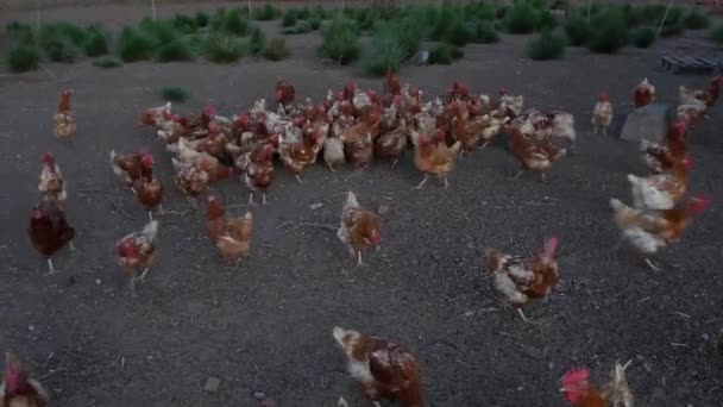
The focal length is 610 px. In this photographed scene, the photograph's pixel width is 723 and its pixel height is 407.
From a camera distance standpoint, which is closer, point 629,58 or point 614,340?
point 614,340

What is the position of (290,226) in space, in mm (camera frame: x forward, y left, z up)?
(5148, 600, -197)

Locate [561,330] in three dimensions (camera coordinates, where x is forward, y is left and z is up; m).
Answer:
(3.80, -1.26, -0.79)

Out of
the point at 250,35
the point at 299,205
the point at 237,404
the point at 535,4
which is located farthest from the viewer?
the point at 535,4

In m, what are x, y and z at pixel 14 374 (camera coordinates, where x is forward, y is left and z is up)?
(2.90, 1.66, -0.82)

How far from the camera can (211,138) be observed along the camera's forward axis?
5969mm

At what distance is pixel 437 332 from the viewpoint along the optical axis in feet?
12.6

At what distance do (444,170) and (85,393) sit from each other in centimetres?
345

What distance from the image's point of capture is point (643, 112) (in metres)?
6.64

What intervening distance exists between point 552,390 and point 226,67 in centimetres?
865

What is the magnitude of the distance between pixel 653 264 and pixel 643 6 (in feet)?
40.7

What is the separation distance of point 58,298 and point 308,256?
1783 mm

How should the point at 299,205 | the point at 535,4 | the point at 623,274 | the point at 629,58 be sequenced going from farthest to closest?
the point at 535,4 → the point at 629,58 → the point at 299,205 → the point at 623,274

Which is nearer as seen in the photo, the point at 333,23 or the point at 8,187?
the point at 8,187

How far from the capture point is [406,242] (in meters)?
4.88

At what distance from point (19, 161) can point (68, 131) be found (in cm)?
58

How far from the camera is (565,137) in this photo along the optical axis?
21.3ft

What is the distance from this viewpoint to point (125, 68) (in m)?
10.6

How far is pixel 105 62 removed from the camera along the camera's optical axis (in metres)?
10.7

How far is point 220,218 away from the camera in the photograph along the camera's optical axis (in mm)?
4535

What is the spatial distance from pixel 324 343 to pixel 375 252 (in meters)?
1.12

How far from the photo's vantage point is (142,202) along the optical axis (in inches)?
200

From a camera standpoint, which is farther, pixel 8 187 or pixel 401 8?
pixel 401 8
